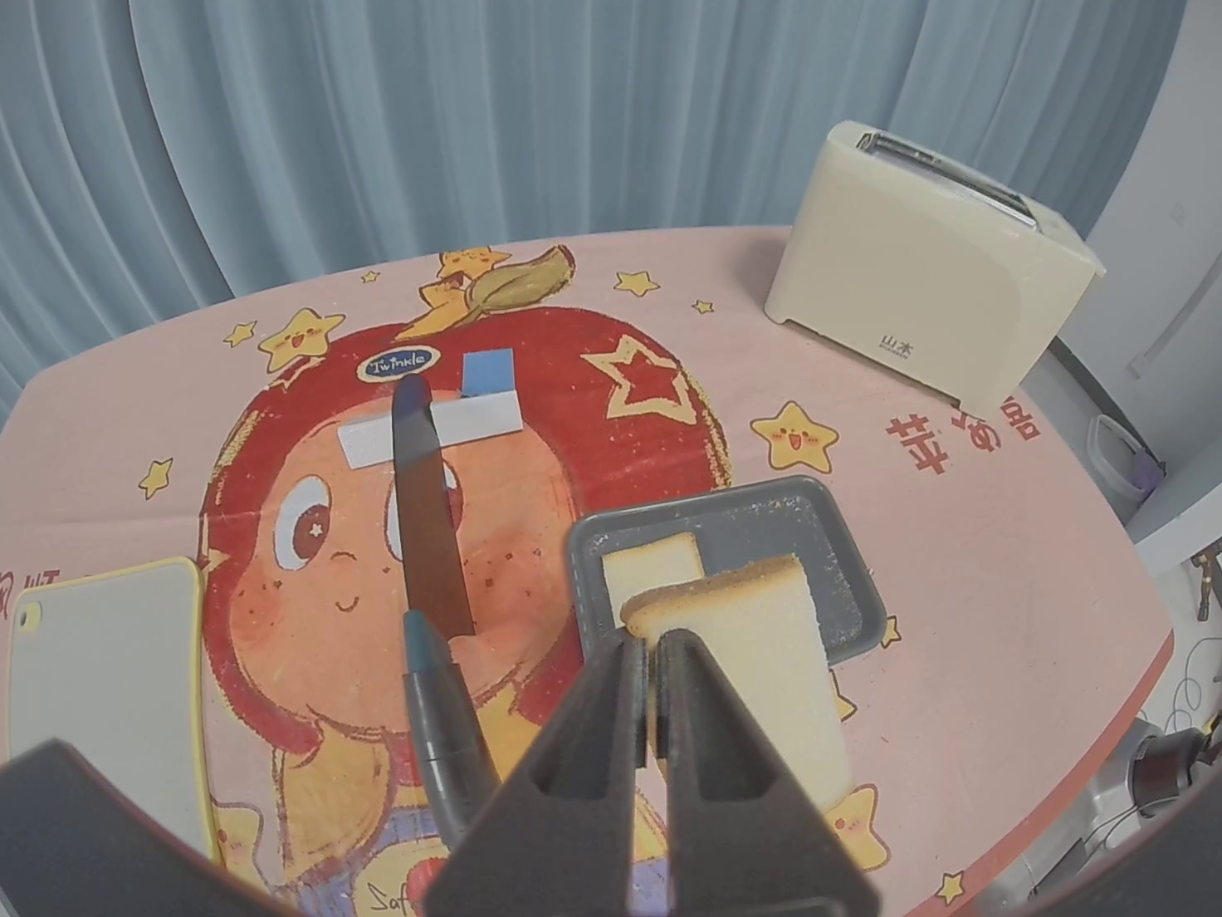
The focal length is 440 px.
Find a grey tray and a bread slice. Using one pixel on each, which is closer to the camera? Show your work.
Grey tray: at (789, 515), depth ≈ 24.2 cm
Bread slice: at (662, 563), depth ≈ 21.6 cm
Comparison: 21.6 < 24.2
Closer to the camera: bread slice
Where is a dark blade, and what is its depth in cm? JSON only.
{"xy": [435, 581], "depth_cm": 17.6}
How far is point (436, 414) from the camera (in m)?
0.251
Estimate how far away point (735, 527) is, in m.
0.238
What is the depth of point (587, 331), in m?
0.347
